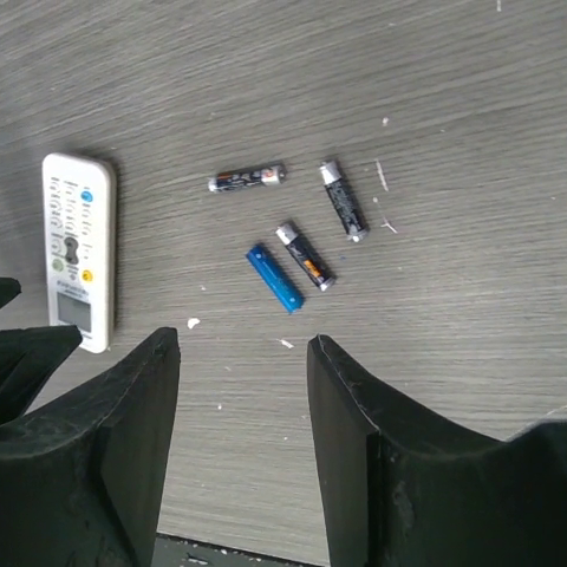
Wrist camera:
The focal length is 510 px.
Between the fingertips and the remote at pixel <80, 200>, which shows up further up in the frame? the remote at pixel <80, 200>
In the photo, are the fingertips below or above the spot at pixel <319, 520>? above
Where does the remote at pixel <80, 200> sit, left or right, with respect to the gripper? left
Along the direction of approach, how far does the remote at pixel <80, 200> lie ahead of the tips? approximately 15.4 cm
